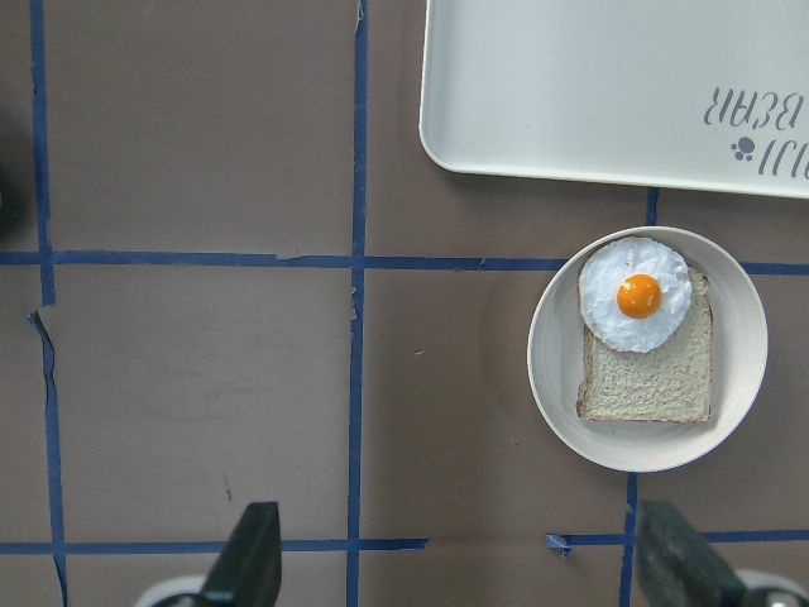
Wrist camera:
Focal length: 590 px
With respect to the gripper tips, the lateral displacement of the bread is 192 millimeters to the right.
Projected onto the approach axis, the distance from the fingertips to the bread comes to 316 millimeters.
